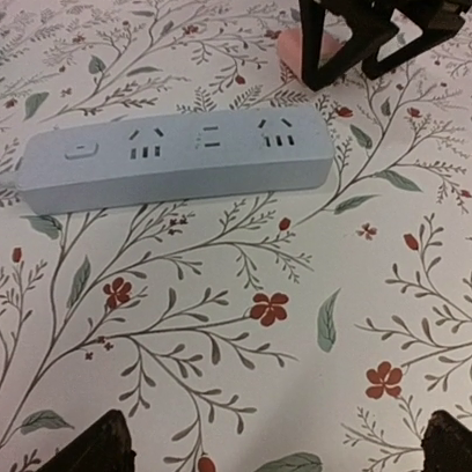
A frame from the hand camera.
Horizontally in the image, the pink plug is, relative to the power strip, to the right.
In terms of distance from the viewer, the pink plug is, compared with the power strip, farther.
the on-screen vertical direction for getting the power strip to the pink plug is up
